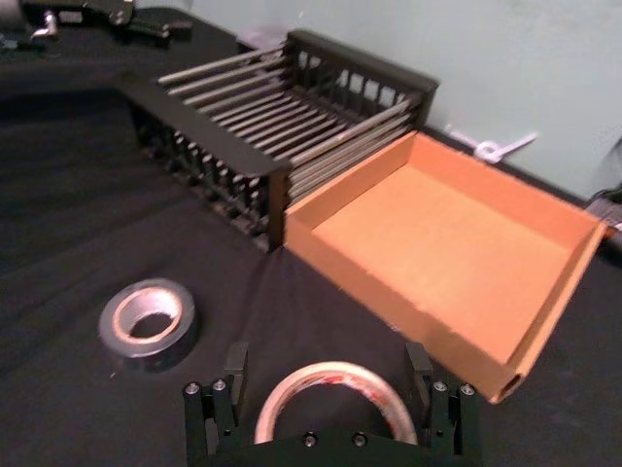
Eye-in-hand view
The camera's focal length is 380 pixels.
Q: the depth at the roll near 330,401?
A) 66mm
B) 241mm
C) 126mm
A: B) 241mm
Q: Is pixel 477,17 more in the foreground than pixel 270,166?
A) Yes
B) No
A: B) No
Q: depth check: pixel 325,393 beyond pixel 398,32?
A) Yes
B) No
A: B) No
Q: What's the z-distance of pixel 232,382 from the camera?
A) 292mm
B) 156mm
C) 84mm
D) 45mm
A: B) 156mm
